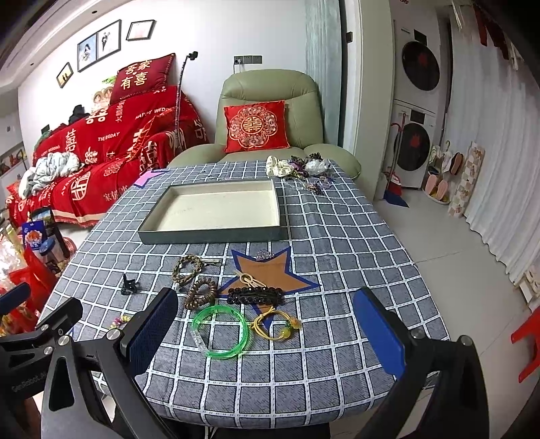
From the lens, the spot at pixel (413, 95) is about 115.8 centimeters away.
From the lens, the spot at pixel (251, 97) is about 127.2 centimeters away.
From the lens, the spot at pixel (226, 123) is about 129.5 centimeters away.
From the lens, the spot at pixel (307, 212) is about 46.2 centimeters away.
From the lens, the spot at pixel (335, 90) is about 116.4 centimeters away.
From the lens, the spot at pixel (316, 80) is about 128.9 centimeters away.
